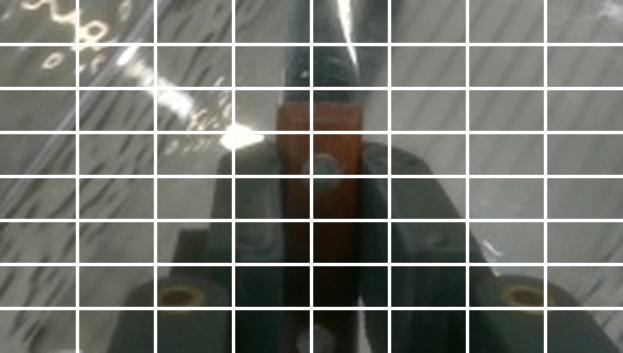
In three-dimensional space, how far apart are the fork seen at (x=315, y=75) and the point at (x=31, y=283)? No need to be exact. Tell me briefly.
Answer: 5 inches or so.
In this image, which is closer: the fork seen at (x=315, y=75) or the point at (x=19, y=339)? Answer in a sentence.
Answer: The nearer one is the fork seen at (x=315, y=75).
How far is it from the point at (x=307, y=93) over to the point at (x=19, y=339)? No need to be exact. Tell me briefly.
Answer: Best guess: 6 inches.
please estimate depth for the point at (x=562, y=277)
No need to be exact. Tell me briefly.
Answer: About 9 inches from the camera.
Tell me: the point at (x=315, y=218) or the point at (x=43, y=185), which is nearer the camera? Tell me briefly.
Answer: Should be the point at (x=315, y=218).
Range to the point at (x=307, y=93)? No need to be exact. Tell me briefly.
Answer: Maybe 3 inches.
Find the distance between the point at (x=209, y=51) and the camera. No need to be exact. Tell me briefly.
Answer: Roughly 8 inches from the viewpoint.
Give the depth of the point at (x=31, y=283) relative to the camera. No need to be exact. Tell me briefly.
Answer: 7 inches, roughly.
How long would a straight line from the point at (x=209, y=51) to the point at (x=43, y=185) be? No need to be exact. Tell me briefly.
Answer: Looks like 3 inches.
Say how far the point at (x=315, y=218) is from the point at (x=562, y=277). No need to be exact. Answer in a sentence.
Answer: I'd say 7 inches.
